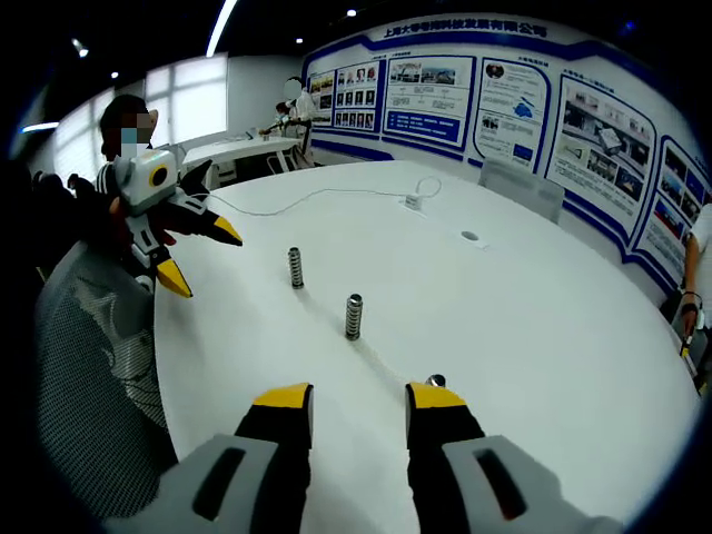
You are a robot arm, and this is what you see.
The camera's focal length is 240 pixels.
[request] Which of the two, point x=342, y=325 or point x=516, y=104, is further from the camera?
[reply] Point x=516, y=104.
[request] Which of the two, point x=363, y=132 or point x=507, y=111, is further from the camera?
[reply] Point x=363, y=132.
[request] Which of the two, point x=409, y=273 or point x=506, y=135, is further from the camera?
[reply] Point x=506, y=135.
